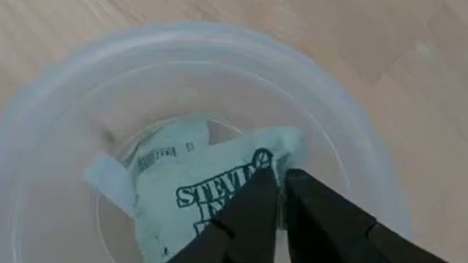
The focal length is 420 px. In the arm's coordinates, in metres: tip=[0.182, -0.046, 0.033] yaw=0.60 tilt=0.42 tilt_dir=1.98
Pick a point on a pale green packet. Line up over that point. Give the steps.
Pale green packet: at (187, 188)
Where the gripper would land: (253, 168)
Gap right in the picture ≈ -0.024 m
Gap up in the picture ≈ -0.004 m
Picture right, in the arm's axes = (cos(yaw), sin(yaw)) = (cos(0.60), sin(0.60)) = (0.825, 0.565)
Picture up, in the arm's axes = (-sin(yaw), cos(yaw)) = (-0.565, 0.825)
Move = gap right × picture right + gap up × picture up = -0.024 × (0.825, 0.565) + (-0.004) × (-0.565, 0.825) = (-0.018, -0.017) m
Target = tip + move = (0.182, -0.046) + (-0.018, -0.017) = (0.164, -0.063) m
Distance to move = √((-0.018)² + (-0.017)²) = 0.025 m
Lined up already (within 0.02 m)? 0.025 ≥ 0.02, so no
